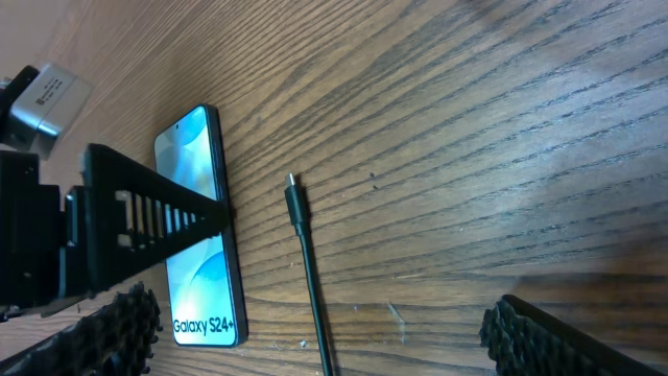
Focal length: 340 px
Question: Tell me how far the end effector's fingertips are from the phone at (210, 324). Use centimetres. Leave out the unit.
Answer: 15.2

